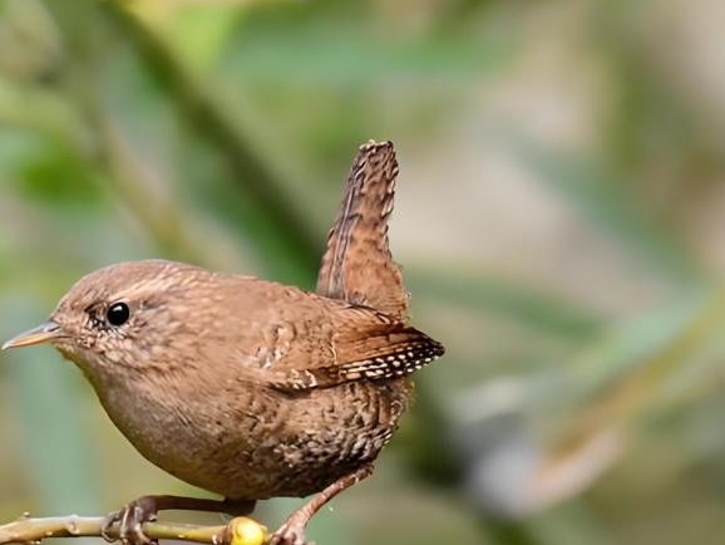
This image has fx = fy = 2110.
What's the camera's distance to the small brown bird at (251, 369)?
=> 13.5 inches
